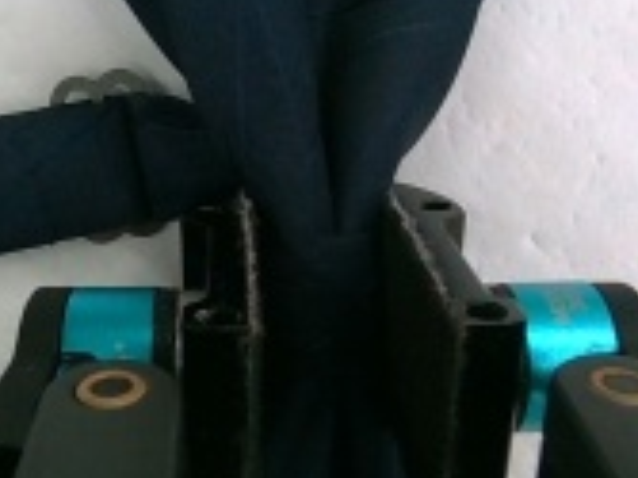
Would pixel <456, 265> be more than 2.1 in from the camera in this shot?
yes

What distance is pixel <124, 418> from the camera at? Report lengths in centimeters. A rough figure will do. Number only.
7

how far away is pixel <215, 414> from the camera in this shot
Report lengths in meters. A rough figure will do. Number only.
0.08

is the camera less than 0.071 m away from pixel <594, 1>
no

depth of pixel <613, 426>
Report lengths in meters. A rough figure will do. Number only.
0.07

